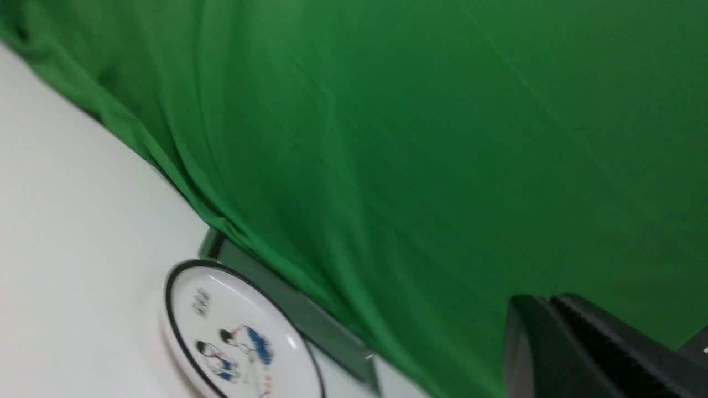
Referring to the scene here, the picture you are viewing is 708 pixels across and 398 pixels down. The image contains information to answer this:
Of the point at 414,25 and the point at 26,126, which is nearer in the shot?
the point at 26,126

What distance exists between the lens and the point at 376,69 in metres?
0.614

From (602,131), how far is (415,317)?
0.368 metres

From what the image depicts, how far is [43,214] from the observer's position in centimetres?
40.6

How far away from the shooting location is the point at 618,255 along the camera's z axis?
74.7 cm

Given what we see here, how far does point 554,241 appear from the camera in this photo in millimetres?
727

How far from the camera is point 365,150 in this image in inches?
25.53

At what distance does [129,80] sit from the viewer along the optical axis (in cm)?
59.1

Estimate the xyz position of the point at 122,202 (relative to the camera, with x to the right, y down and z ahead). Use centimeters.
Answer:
(-23.6, -0.3, 50.9)

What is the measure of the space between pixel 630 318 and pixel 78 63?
0.853 m

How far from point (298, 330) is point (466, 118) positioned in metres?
0.339

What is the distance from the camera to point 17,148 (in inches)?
17.22

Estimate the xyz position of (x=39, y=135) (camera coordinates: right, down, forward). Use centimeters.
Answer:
(-30.0, -6.6, 47.7)

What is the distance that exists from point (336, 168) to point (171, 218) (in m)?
0.213

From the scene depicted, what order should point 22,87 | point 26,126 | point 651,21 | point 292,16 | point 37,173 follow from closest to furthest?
point 37,173
point 26,126
point 22,87
point 292,16
point 651,21

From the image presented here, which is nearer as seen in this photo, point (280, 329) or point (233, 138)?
point (280, 329)

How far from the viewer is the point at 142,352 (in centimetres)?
38.2

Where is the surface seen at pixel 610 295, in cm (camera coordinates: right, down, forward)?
(39.1, 13.9, 77.2)

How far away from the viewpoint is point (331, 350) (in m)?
0.621

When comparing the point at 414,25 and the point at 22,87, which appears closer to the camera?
the point at 22,87

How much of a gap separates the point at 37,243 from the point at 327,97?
0.356 metres

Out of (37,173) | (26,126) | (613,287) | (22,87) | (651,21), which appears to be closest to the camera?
(37,173)

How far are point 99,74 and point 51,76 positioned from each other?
0.168ft
